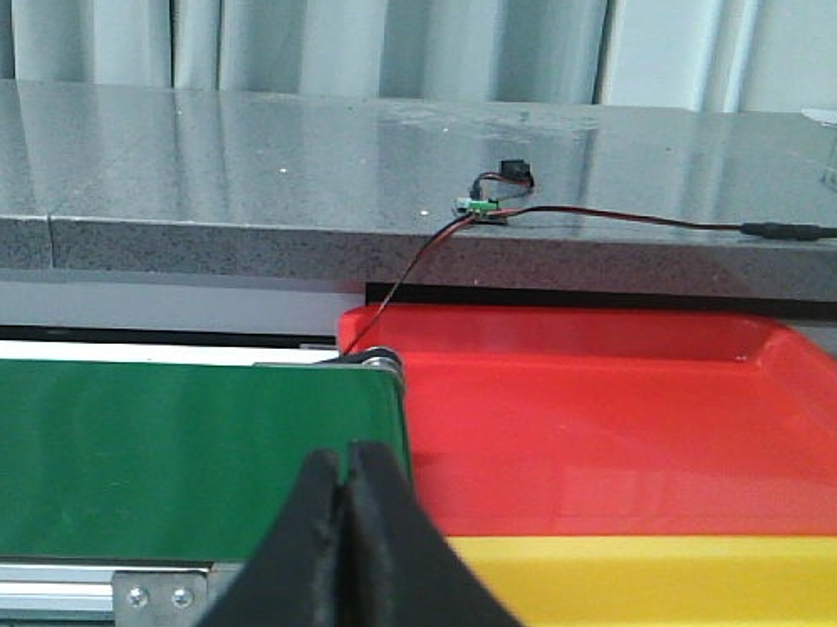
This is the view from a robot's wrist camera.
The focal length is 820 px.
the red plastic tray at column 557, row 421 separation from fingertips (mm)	430
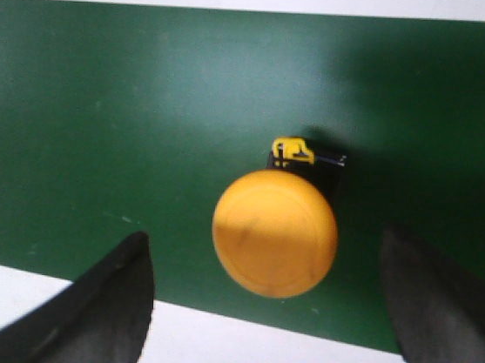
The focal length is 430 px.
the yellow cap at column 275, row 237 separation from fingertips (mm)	12
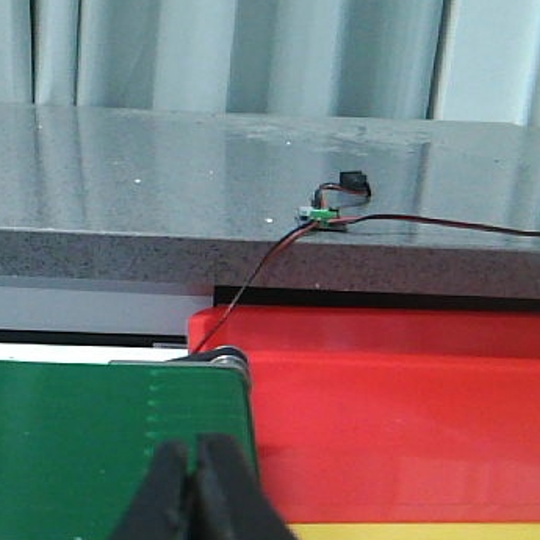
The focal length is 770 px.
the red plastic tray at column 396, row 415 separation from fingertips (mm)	431
